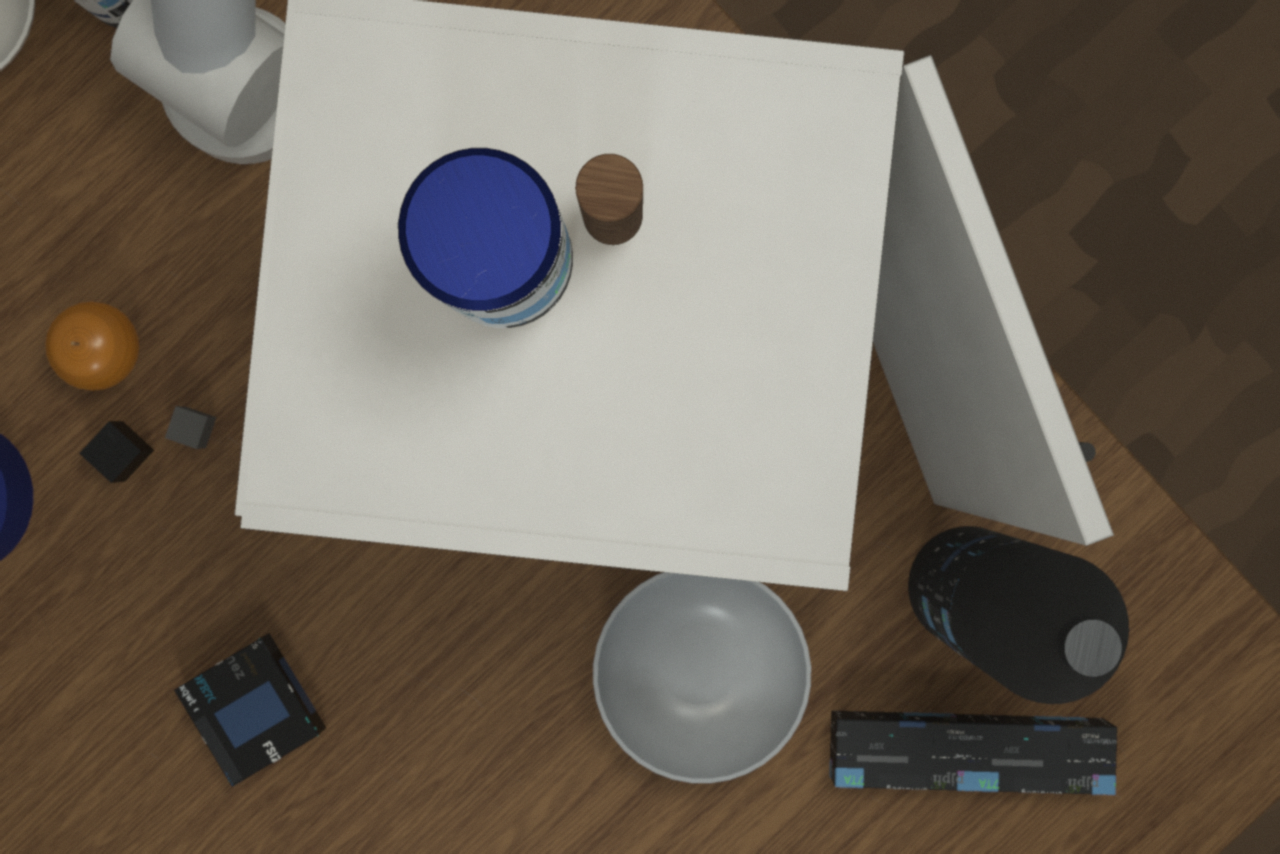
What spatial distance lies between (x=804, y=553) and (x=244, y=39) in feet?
1.651

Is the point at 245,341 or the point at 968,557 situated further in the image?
the point at 245,341

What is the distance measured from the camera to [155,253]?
1.129m

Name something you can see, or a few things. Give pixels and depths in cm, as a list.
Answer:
- block [116,451]: 109.8 cm

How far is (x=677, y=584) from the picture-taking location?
1.106 metres

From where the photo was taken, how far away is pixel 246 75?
3.234ft

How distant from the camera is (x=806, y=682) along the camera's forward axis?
1076 mm

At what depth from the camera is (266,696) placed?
1102mm

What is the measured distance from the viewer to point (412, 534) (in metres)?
0.743

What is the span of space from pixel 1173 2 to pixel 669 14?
1.036m

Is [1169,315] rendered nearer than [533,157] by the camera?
No

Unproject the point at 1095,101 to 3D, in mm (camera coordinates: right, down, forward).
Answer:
(563, -402, 1914)

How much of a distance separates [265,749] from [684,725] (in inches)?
11.79

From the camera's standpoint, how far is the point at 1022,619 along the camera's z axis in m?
0.866

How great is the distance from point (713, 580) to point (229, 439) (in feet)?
1.202

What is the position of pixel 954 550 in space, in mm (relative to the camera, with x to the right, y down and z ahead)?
(211, 83, 1039)

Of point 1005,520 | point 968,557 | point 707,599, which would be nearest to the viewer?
point 1005,520

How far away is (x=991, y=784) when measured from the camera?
1.095 meters
